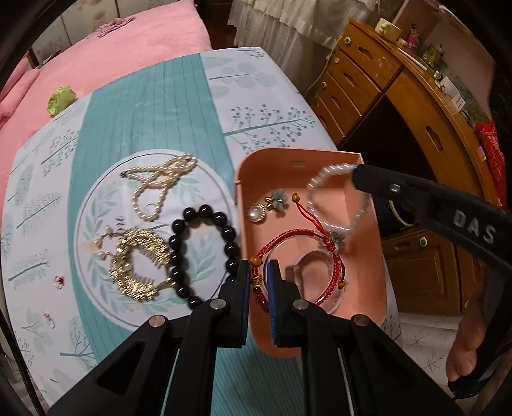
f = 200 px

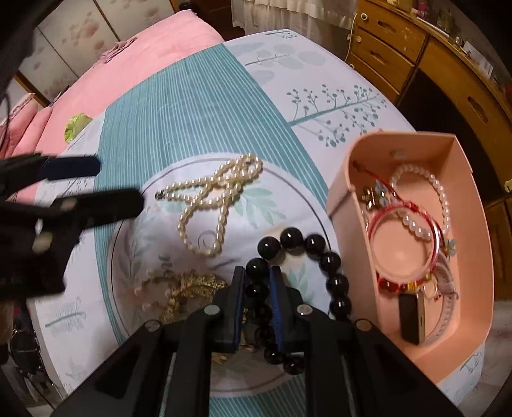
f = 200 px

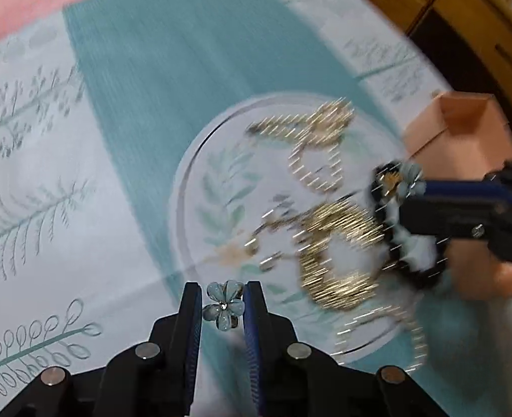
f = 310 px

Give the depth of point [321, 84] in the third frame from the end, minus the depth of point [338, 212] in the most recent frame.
23.5 inches

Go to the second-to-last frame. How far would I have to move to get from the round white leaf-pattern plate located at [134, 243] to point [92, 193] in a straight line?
3.8 inches

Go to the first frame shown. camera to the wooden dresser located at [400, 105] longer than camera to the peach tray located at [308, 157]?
yes

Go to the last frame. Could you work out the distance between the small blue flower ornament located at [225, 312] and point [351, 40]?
11.8 inches

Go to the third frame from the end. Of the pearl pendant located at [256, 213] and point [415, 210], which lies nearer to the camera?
point [415, 210]

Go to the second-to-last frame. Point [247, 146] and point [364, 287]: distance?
5.4 inches

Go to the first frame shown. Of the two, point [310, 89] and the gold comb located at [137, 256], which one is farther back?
point [310, 89]

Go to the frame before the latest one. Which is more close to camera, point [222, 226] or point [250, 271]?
point [250, 271]

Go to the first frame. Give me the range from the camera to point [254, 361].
6.1 inches

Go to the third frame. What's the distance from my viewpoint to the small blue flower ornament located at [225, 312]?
5.2 inches

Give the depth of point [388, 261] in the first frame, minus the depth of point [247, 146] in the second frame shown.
21.3 inches

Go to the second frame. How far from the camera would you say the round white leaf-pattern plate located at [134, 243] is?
5.9 inches

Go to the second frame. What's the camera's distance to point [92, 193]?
2.6 inches

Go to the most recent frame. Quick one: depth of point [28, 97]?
7.8 inches

